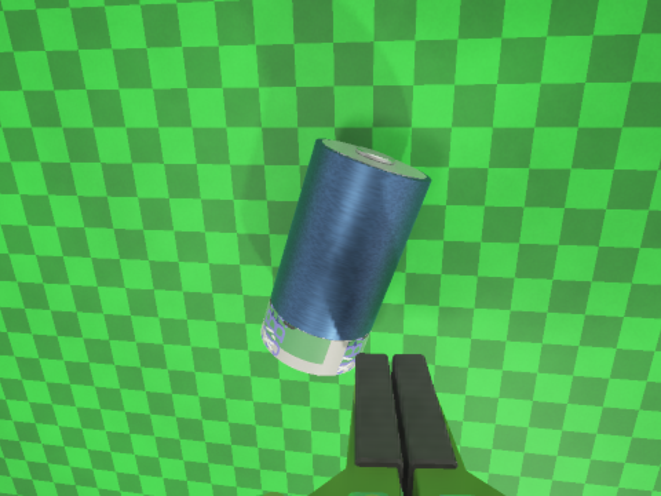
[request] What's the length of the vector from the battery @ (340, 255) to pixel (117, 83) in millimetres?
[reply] 95
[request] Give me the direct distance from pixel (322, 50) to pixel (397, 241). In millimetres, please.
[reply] 61
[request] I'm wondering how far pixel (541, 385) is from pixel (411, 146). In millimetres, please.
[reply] 95
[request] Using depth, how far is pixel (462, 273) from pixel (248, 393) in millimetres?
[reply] 96
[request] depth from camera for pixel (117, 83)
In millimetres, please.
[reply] 132
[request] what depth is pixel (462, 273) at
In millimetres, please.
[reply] 130
